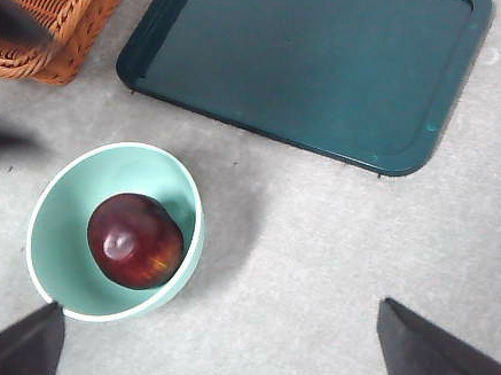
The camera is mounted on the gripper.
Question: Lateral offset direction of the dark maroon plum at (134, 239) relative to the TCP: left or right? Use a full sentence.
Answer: With respect to the fingers, the dark maroon plum at (134, 239) is located on the left.

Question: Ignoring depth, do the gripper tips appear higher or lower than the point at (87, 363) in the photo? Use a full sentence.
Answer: In the photo, the gripper tips appear higher than the point at (87, 363).

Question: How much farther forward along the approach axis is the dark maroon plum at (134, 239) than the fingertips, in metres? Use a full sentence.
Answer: Only counting the approach direction, the dark maroon plum at (134, 239) is forward of the fingertip plane by 0.183 m.

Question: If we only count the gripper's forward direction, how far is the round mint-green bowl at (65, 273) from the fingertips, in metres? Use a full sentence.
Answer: Counting only the direction the gripper points, the round mint-green bowl at (65, 273) is ahead of the jaw tips by 0.214 m.

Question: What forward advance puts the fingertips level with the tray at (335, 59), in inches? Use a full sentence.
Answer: The gripper's remaining advance to be level with the tray at (335, 59) is 11.8 in.

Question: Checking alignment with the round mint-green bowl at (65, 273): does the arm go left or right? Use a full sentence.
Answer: With the gripper as reference, the round mint-green bowl at (65, 273) sits to the left.

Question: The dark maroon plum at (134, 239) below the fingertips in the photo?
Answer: No.

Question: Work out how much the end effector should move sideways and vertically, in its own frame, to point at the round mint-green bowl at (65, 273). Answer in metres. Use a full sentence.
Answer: Aligning the claw with the round mint-green bowl at (65, 273) in the gripper frame takes 0.109 m to the left and 0.112 m down.

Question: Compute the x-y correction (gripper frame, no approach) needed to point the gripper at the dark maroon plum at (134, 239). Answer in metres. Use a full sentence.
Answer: In the gripper's frame, pointing the fingers straight at the dark maroon plum at (134, 239) calls for a shift of 0.054 m to the left and 0.070 m down.

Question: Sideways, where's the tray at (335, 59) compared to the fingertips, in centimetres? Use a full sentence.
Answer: The left/right displacement of the tray at (335, 59) relative to the tool tip is 8.7 cm to the right.

